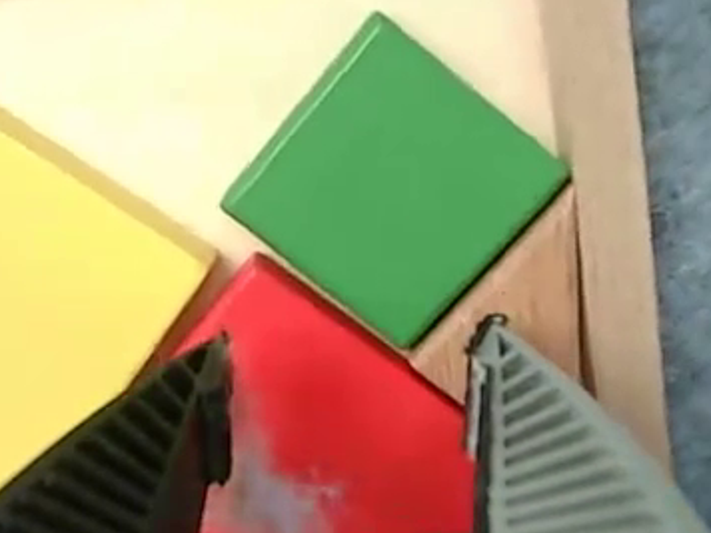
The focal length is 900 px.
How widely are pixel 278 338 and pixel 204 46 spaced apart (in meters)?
0.044

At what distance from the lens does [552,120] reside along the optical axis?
12.8 centimetres

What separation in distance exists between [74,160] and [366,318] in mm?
49

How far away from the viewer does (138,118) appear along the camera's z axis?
0.130m

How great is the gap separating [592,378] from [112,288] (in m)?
0.072

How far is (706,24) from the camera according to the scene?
13.1cm

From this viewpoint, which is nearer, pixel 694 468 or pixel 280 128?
pixel 280 128

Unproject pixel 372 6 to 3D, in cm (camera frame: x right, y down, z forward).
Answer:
(0.2, -3.6, 12.6)

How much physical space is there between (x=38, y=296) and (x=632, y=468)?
0.271 ft

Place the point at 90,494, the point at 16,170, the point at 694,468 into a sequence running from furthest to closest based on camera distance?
the point at 694,468 > the point at 16,170 > the point at 90,494

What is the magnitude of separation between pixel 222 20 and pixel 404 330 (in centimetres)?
5.2

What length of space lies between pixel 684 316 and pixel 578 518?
0.204 feet

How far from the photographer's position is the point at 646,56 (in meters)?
0.132

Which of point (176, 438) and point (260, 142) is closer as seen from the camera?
point (176, 438)

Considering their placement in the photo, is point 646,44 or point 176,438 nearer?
point 176,438

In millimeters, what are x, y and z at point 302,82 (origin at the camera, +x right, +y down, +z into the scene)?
(-8, -26, 129)

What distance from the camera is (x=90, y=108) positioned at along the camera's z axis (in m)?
0.129

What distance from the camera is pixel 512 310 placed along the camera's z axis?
13.3 cm

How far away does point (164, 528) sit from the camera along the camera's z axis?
3.87 inches

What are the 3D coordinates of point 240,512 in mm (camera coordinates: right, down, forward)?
(-18, 37, 138)

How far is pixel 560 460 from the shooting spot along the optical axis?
0.099 m

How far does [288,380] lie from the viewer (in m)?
0.134

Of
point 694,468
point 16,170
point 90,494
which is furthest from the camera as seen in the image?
point 694,468
